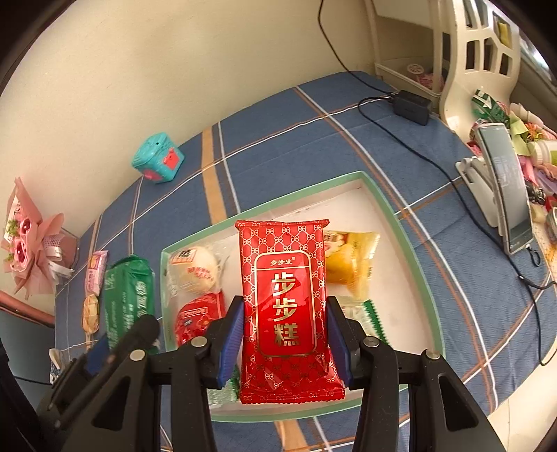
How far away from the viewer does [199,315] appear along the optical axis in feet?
0.67

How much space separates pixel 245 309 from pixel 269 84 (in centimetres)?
50.6

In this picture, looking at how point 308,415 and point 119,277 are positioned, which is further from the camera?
point 308,415

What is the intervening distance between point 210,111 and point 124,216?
1.053ft

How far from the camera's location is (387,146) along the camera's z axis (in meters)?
0.27

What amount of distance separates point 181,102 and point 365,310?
0.53 meters

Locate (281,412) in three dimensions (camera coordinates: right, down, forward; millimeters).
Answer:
(-1, 173, 172)

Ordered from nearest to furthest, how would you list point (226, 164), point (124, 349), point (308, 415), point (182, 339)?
point (124, 349) < point (308, 415) < point (182, 339) < point (226, 164)

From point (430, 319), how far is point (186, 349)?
0.657ft

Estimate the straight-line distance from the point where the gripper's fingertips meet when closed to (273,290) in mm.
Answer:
19

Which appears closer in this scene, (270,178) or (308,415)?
(308,415)

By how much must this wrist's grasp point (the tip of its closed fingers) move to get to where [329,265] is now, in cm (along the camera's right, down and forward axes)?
(4.0, -1.9, 5.3)

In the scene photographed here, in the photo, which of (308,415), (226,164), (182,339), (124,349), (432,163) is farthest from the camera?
(226,164)

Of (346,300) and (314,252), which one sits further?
(346,300)

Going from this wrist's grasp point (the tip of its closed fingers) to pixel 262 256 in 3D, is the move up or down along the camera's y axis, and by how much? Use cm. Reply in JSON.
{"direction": "up", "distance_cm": 3.0}

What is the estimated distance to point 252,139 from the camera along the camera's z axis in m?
0.35

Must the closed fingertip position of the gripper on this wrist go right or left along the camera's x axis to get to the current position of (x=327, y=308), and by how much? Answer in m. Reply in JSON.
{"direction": "right", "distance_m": 0.024}

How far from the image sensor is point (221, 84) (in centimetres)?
37.2

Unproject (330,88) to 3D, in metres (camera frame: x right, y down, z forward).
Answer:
(0.104, -0.338, 0.365)

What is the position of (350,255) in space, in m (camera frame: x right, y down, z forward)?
(0.059, 0.009, 0.177)

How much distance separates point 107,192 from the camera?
1.524 ft

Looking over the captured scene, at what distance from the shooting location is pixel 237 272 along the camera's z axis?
256mm

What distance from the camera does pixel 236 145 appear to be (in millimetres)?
354

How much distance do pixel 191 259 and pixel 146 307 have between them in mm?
103

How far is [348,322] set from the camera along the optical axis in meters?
0.09

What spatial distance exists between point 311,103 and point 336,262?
1.131 ft

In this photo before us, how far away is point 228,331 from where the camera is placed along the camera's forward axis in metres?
0.09
